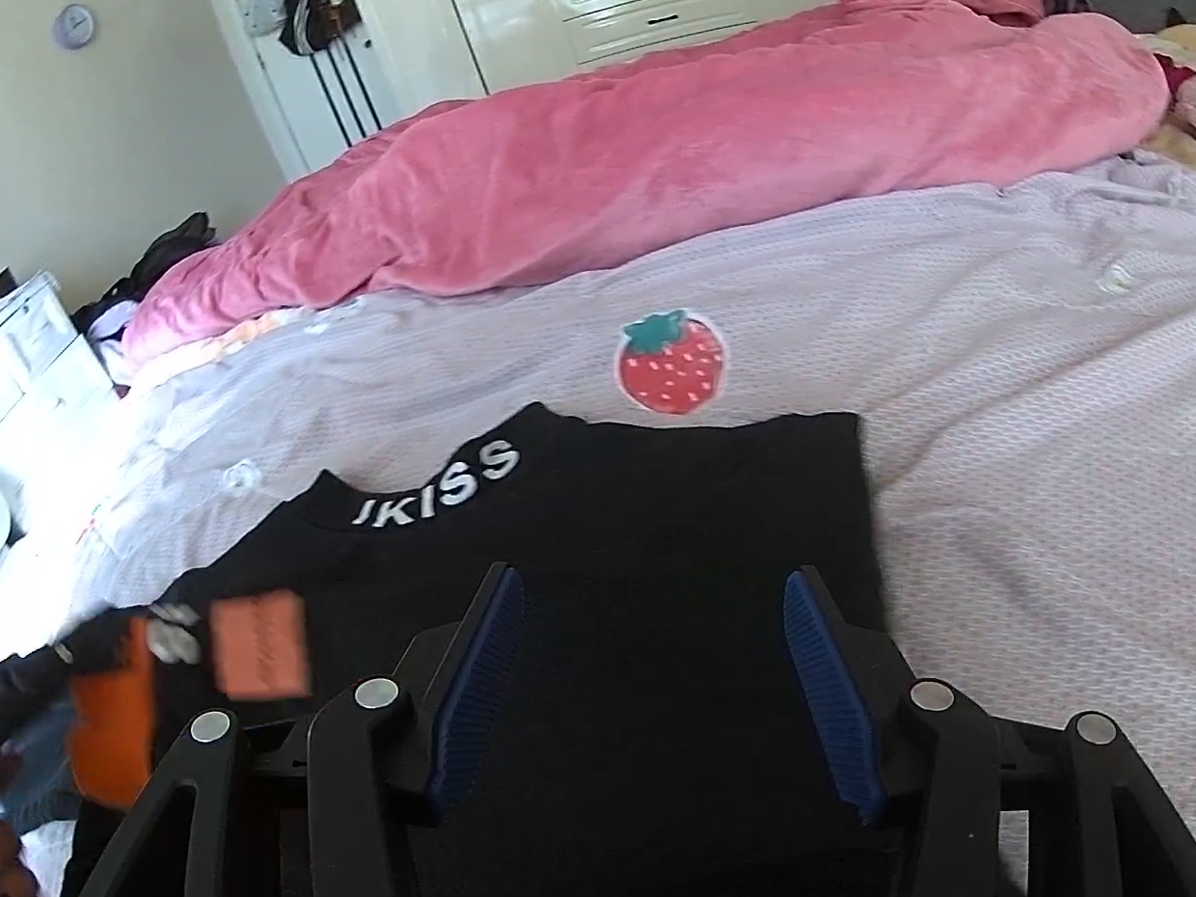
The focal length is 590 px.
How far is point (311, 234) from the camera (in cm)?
58.5
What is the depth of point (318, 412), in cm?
38.0
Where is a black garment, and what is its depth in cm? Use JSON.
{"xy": [656, 850], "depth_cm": 13.6}
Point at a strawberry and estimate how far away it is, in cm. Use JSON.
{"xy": [671, 353], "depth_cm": 31.6}
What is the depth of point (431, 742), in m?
0.068
